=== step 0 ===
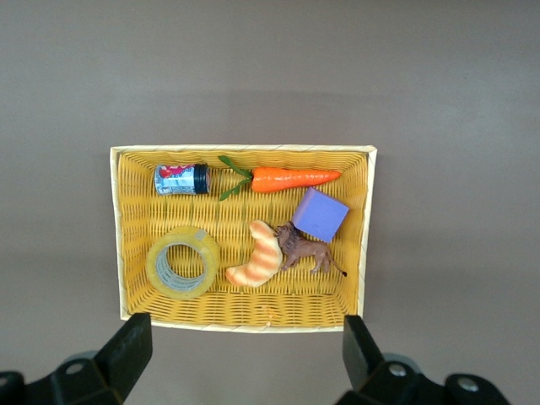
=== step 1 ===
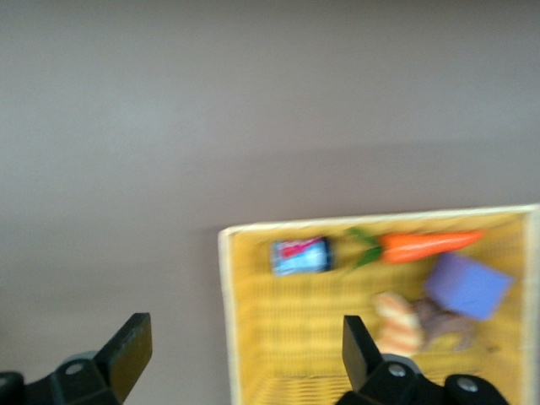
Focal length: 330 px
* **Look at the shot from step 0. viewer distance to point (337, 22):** 50.7cm
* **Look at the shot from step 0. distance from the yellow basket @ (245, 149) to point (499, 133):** 41.3cm
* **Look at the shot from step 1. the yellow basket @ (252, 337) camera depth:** 46.8cm
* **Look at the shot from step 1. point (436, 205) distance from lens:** 45.7cm
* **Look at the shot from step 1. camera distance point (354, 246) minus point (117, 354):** 34.5cm
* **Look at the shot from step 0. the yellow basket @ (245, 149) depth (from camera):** 47.2cm
